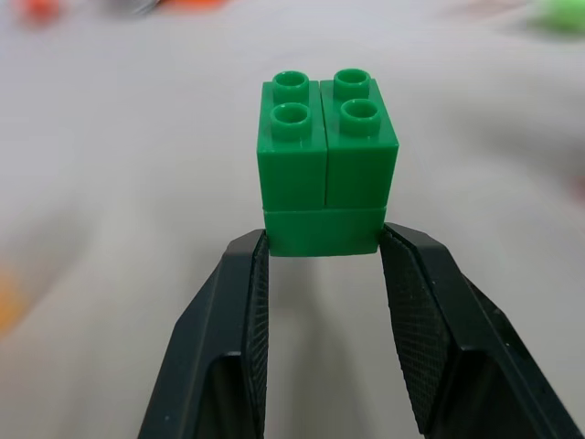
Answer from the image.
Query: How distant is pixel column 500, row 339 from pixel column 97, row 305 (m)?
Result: 0.125 metres
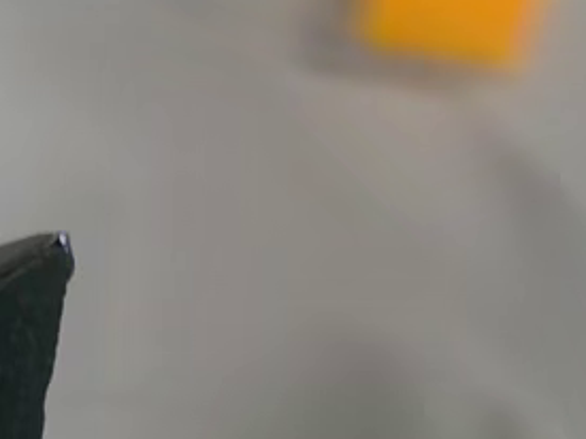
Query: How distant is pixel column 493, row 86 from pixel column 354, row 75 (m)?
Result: 0.025 metres
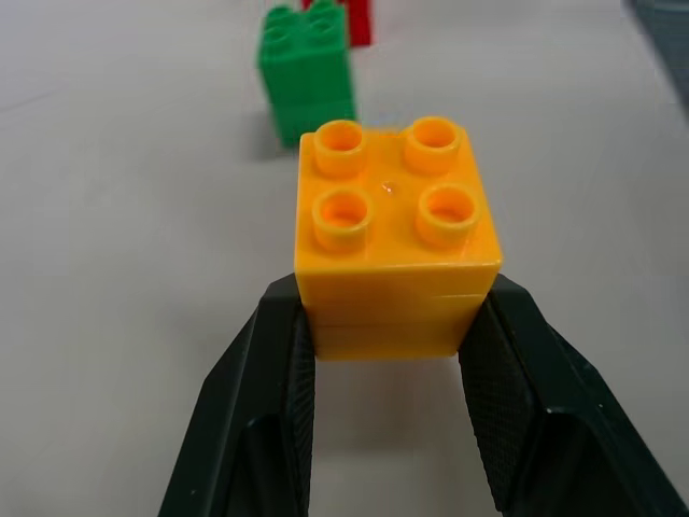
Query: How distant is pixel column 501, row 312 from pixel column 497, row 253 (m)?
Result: 0.011 metres
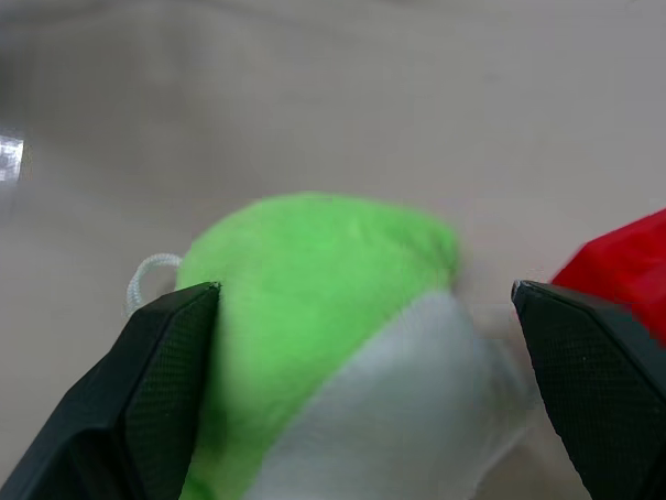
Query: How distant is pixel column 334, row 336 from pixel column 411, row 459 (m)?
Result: 0.027 metres
